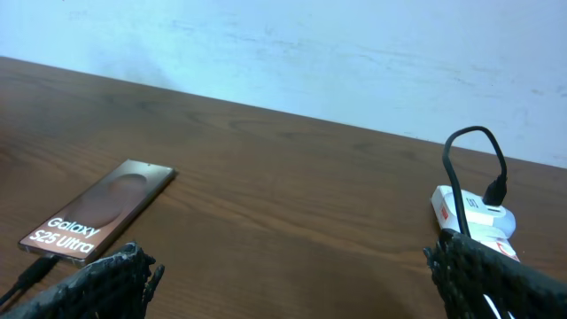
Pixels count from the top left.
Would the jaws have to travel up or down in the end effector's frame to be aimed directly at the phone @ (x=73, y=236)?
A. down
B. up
A.

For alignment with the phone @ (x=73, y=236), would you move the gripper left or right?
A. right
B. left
B.

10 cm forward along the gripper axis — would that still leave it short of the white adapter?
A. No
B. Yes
B.

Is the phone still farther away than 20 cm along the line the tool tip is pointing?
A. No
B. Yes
A.

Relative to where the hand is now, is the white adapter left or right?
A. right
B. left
A.

